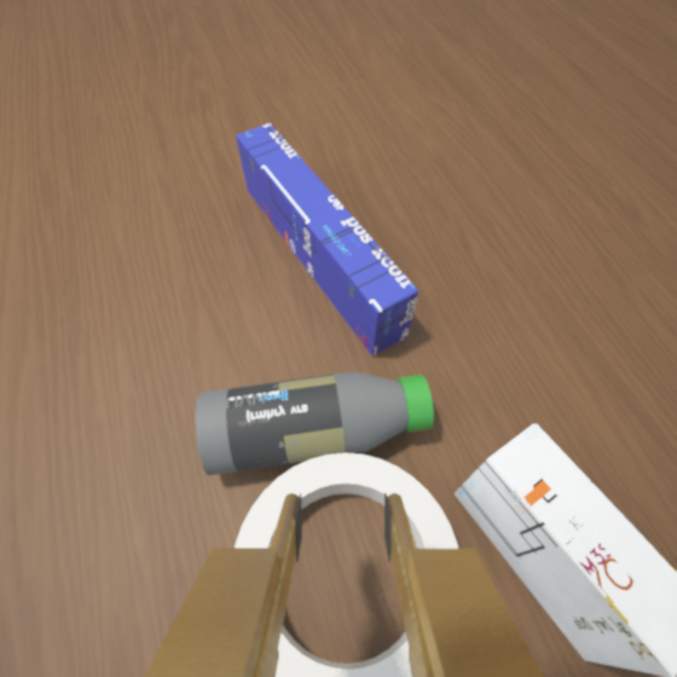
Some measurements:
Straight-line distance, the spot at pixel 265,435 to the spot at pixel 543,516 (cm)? Roughly 12.7cm.
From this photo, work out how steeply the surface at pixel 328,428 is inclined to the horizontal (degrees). Roughly 38°.
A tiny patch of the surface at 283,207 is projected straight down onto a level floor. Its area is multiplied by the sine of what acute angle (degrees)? Roughly 1°.
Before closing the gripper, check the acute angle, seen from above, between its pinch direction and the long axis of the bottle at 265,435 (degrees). Roughly 9°.
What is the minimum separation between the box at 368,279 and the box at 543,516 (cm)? Roughly 9.3cm.
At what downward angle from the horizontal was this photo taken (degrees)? Roughly 59°.
